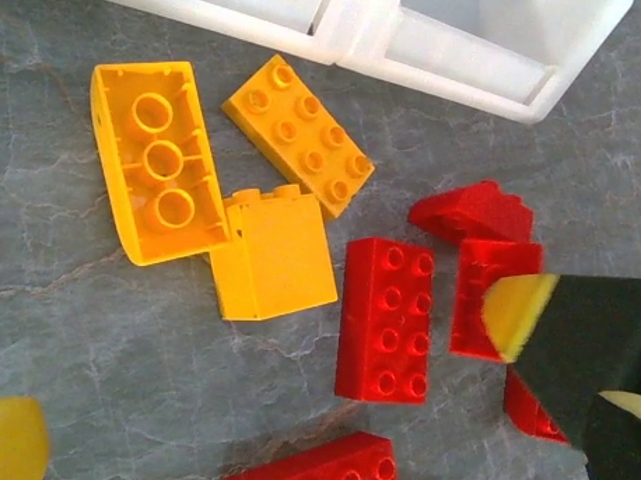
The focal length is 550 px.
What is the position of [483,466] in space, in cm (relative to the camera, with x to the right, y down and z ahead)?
(7.6, 10.6, 26.4)

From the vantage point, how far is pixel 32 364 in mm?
168

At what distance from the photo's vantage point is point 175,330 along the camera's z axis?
0.19 m

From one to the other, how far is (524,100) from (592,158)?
0.373 feet

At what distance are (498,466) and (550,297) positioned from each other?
0.391 feet

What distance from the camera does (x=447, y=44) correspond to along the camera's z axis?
22.3 centimetres

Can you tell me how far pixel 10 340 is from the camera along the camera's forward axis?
16.5 centimetres

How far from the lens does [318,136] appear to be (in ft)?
0.73

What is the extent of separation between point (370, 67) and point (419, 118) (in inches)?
2.43

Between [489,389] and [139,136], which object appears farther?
[489,389]

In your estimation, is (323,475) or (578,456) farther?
(578,456)

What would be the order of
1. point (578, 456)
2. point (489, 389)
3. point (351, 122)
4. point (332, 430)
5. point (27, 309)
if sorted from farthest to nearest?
point (578, 456) → point (489, 389) → point (351, 122) → point (332, 430) → point (27, 309)

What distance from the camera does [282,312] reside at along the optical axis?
0.594ft

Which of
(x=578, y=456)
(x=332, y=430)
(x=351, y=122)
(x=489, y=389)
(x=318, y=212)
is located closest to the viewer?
(x=318, y=212)

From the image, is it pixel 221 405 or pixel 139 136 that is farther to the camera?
pixel 221 405

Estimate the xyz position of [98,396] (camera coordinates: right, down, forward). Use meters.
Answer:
(-0.072, 0.051, 0.177)

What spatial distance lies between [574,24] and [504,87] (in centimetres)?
4.4

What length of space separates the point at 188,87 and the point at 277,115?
4.3cm

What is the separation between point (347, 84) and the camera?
0.25m

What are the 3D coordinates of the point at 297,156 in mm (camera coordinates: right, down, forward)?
(-9, -33, 217)

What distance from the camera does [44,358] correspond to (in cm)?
17.0

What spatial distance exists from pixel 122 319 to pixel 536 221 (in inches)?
8.91

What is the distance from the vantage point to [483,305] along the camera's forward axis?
0.23 metres
